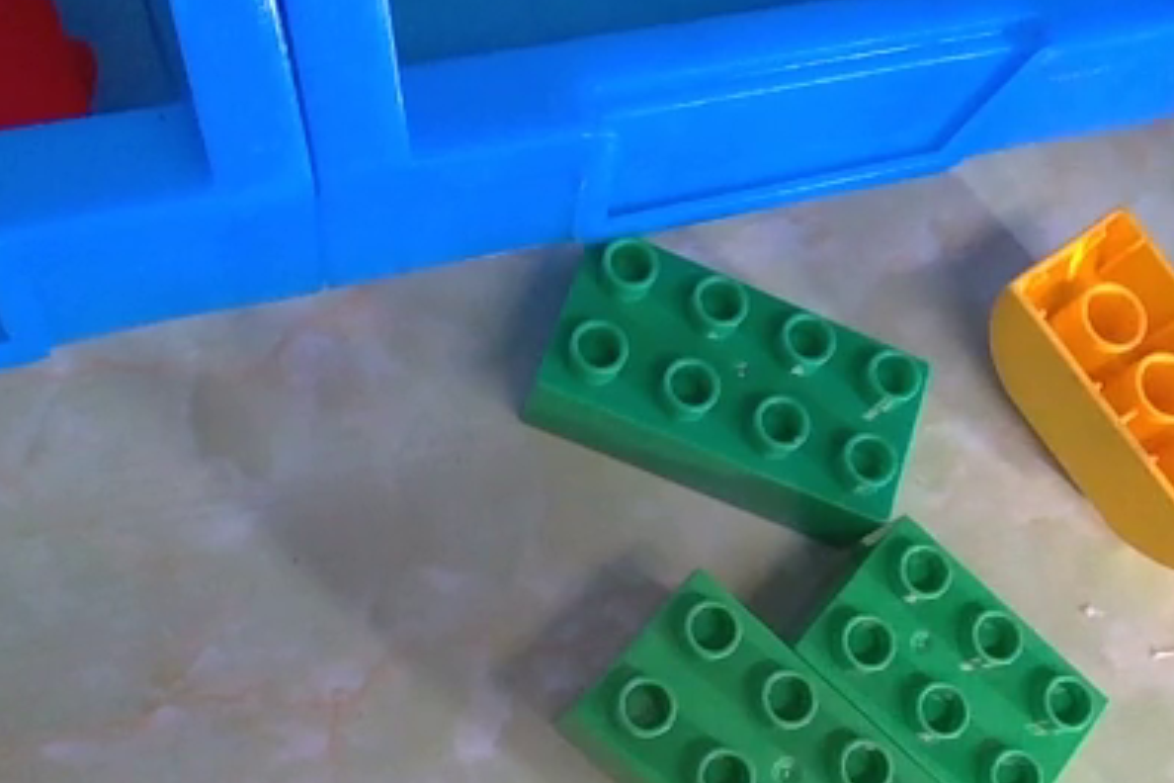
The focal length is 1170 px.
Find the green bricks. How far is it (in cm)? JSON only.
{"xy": [727, 387], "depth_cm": 19.4}
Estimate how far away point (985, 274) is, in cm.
23.3
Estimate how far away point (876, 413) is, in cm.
19.9
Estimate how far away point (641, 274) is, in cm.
19.4
